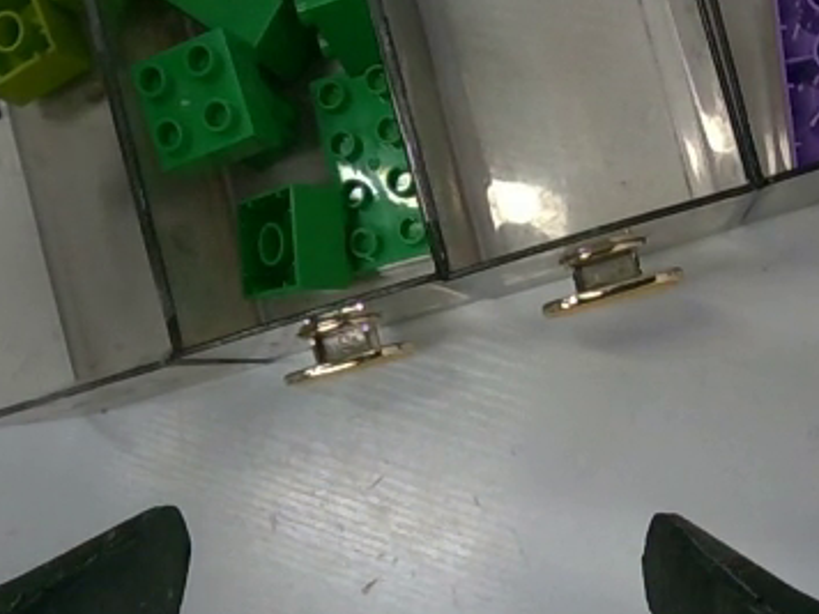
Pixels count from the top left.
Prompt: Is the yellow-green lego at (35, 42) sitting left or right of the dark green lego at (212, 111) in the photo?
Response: left

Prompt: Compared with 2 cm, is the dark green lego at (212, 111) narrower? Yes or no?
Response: No

